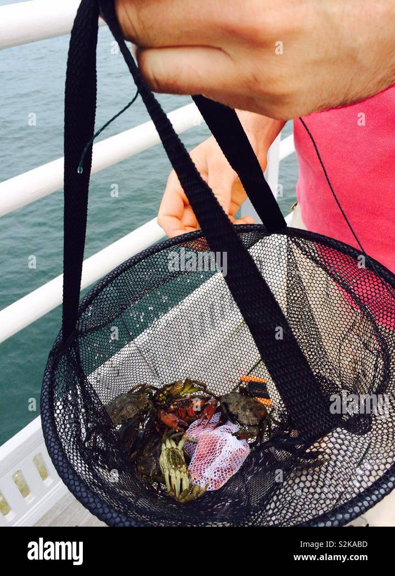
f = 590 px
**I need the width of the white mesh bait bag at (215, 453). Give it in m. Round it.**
0.08 meters

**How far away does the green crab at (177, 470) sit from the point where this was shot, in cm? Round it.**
58 centimeters

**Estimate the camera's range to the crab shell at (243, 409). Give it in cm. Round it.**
63 centimeters

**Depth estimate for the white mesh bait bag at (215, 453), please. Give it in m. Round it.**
0.61 meters

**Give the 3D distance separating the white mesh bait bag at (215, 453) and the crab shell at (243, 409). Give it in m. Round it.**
0.06 meters

